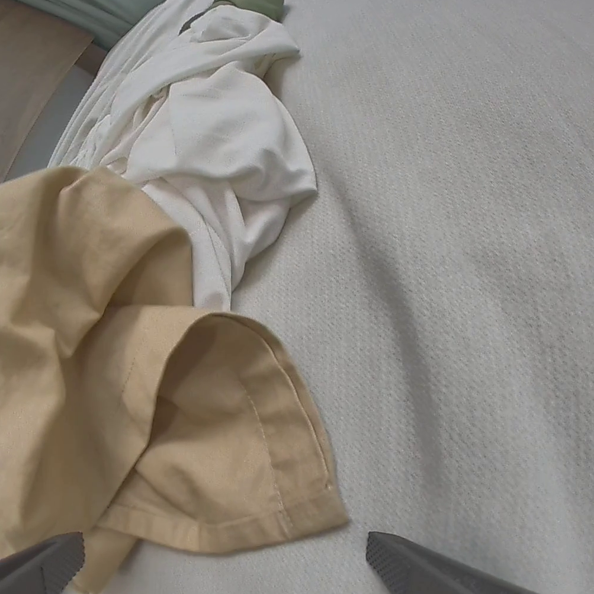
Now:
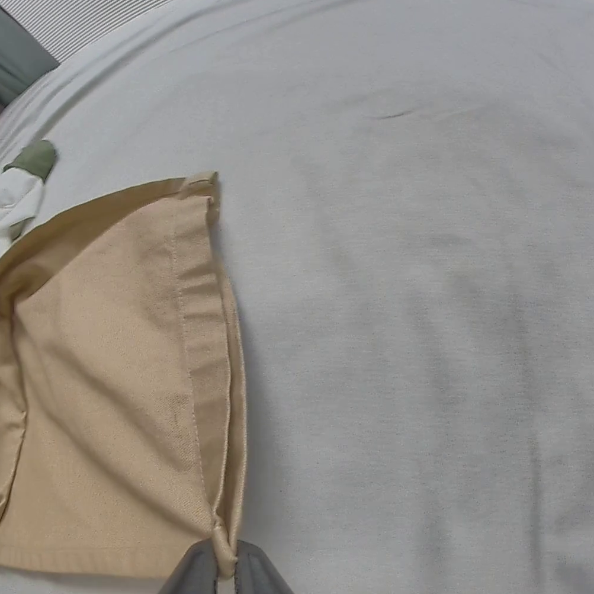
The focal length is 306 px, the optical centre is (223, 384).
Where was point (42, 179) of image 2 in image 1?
[276, 20]
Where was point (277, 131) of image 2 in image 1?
out of view
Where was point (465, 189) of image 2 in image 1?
out of view
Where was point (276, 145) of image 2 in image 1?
out of view
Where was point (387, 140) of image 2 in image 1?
out of view
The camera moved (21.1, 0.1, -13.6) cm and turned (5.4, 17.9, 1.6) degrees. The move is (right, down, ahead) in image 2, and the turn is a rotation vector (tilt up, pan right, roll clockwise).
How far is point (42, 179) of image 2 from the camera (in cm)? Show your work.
Same point in image 1: (276, 20)
Lens distortion: too large to triangulate
Estimated depth ≈ 30.8 cm
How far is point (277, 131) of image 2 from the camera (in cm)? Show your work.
Same point in image 1: out of view, so can't triangulate
Estimated depth ≈ 17.6 cm
